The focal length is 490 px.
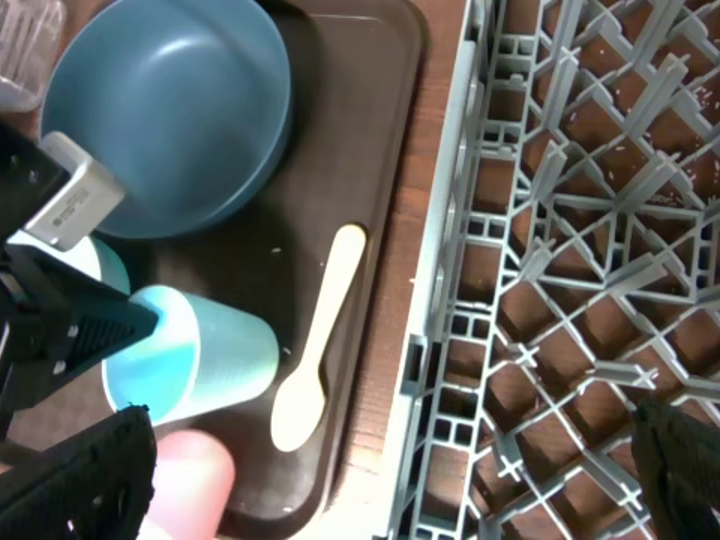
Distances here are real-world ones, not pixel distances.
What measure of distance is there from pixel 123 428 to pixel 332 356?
25.3 centimetres

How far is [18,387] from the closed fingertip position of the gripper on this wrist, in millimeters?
201

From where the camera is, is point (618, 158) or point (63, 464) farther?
point (618, 158)

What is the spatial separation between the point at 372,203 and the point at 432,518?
0.214m

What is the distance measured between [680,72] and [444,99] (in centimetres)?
15.7

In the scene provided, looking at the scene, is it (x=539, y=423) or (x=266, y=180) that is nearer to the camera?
(x=539, y=423)

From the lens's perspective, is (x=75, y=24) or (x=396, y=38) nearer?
(x=396, y=38)

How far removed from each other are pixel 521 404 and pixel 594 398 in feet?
0.147

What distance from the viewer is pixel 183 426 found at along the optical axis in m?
0.358

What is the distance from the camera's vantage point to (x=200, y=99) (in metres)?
0.403

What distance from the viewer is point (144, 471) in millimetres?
95

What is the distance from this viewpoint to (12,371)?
8.42 inches

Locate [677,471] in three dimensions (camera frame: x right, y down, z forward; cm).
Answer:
(5.0, 3.2, 7.4)

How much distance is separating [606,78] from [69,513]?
14.33 inches

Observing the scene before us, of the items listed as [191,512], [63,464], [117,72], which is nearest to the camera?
[63,464]

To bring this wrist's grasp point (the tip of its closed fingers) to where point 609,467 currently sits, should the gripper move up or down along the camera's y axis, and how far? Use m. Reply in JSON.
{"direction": "down", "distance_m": 0.076}

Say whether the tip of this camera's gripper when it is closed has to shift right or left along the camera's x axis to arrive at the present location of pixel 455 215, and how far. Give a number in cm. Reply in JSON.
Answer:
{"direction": "right", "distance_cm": 5.1}

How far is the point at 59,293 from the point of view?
9.46 inches

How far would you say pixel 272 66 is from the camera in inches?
14.66

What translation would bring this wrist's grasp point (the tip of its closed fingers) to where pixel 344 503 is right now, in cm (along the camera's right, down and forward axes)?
(-1.5, 12.0, 22.7)

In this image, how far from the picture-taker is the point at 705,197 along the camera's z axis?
0.300 metres

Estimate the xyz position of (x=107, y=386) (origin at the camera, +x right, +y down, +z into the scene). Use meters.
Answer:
(-0.138, 0.064, 0.272)

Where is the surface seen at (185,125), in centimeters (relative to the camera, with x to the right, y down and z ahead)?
(-14.1, -11.8, 40.2)

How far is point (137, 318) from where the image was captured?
0.283 metres

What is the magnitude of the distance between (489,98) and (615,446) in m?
0.239

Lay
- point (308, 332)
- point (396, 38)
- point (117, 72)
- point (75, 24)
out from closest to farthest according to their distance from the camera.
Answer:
point (308, 332) → point (396, 38) → point (117, 72) → point (75, 24)

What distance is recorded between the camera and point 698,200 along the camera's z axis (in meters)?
0.293
